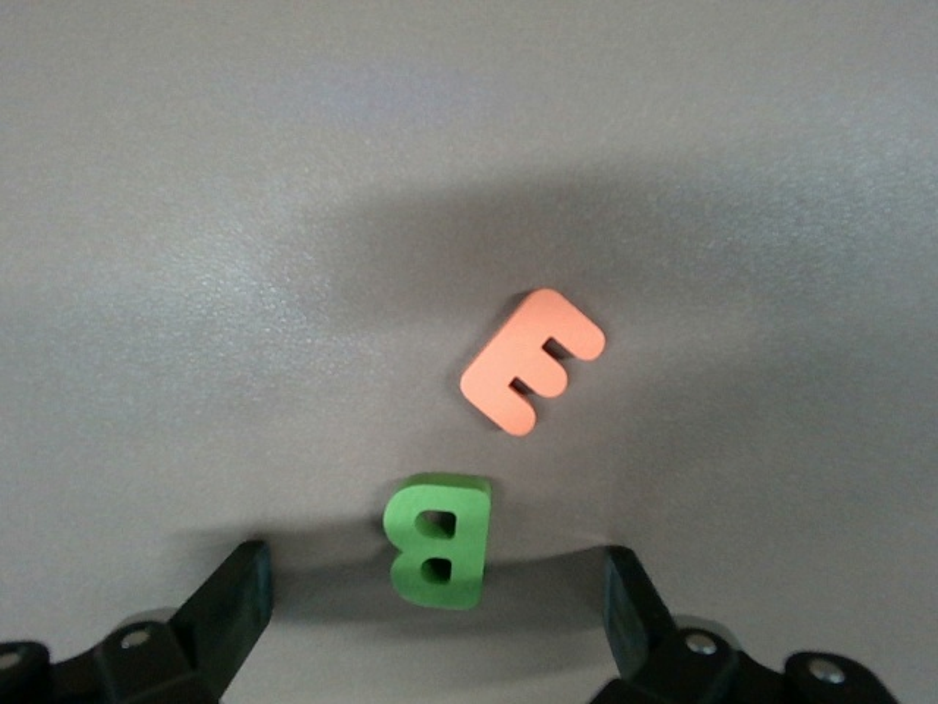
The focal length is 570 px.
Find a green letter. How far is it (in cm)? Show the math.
Pixel: (437, 512)
Edge pixels: (430, 605), (440, 474)
Apparent size = √((440 - 430)² + (605 - 474)²) = 131 px
Actual size ≈ 3.3 cm
Distance = focal length · actual size / apparent size = 570 · 3.3 / 131 = 14.4 cm
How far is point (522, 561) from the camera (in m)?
0.148
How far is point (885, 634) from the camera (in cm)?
14.9
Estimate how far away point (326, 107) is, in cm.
13.3
